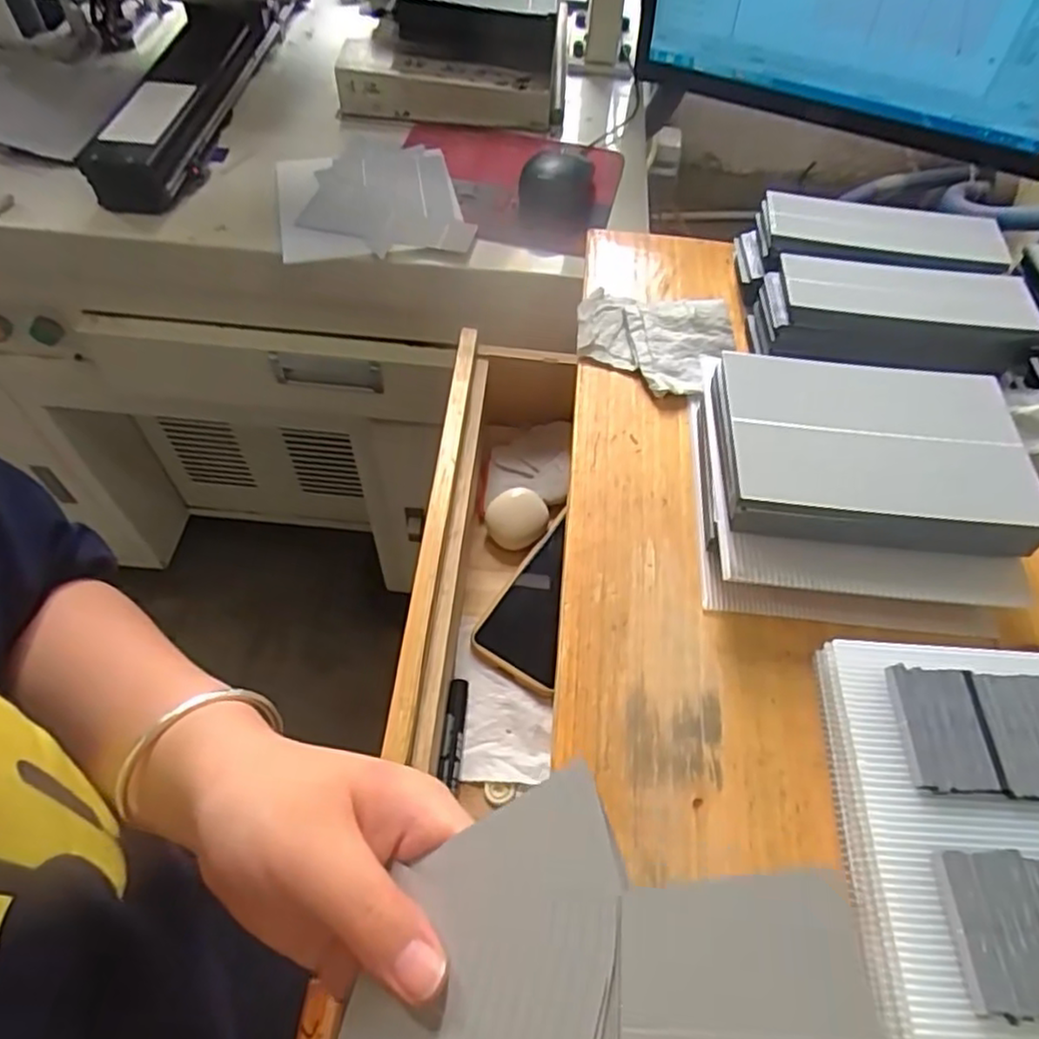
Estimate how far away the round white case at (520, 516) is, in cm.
57.0
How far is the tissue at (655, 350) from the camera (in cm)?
46.4
